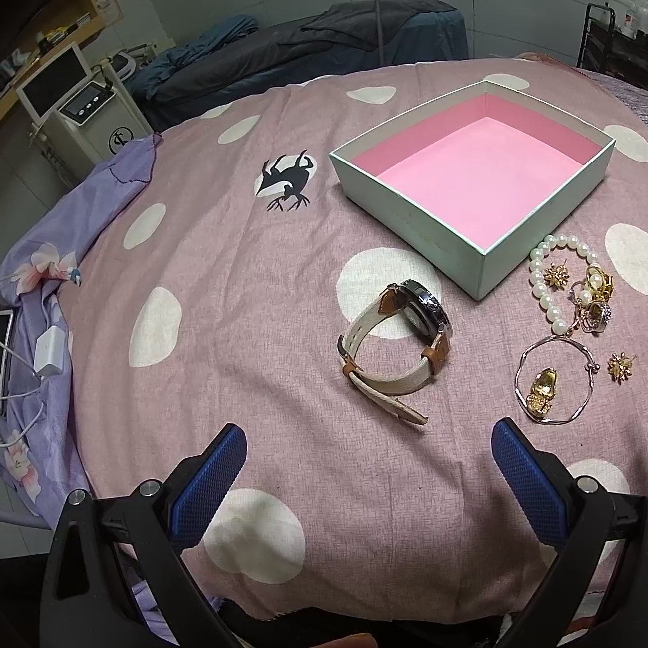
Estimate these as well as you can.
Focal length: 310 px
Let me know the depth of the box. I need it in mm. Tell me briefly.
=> Roughly 227 millimeters from the viewpoint.
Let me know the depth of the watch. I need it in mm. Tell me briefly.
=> Roughly 164 millimeters from the viewpoint.
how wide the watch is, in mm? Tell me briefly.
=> roughly 57 millimeters
